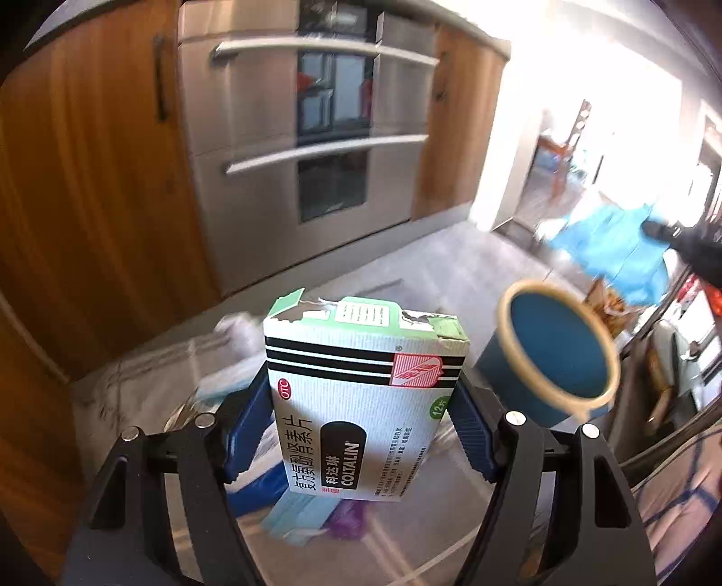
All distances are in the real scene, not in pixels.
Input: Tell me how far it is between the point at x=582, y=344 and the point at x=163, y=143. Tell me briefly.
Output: I'd say 31.7in.
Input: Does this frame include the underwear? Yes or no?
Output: No.
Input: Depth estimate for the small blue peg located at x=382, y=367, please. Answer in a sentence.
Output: The camera can't see the small blue peg from here.
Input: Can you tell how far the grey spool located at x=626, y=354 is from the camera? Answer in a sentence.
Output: I'd need a view that shows the grey spool, and this one doesn't.
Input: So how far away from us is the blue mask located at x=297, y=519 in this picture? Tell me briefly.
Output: Roughly 7.3in from the viewpoint.
